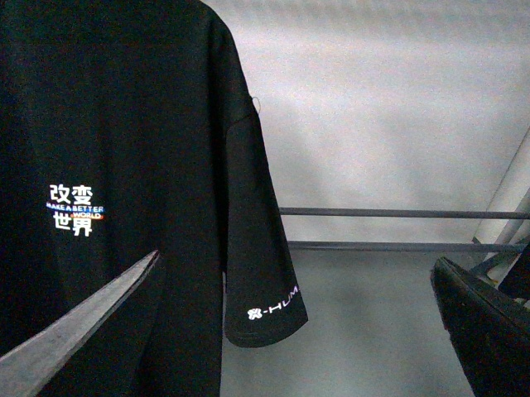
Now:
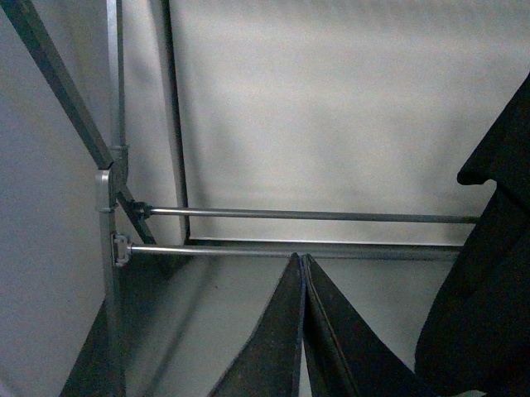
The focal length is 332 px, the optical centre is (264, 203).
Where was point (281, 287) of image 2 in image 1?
on the gripper
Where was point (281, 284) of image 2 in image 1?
on the gripper
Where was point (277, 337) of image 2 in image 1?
on the gripper
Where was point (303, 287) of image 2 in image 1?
on the gripper
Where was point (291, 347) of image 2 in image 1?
on the gripper
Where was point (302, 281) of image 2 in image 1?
on the gripper
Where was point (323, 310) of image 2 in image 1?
on the gripper
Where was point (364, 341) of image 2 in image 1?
on the gripper
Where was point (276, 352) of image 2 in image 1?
on the gripper
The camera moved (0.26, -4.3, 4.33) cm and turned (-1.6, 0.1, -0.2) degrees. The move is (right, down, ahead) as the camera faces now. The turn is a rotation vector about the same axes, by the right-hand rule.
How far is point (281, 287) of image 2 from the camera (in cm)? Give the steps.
Same point in image 1: it moves with the camera, so can't triangulate
Depth ≈ 8.2 cm
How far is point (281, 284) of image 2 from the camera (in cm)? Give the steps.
Same point in image 1: it moves with the camera, so can't triangulate
Depth ≈ 8.4 cm
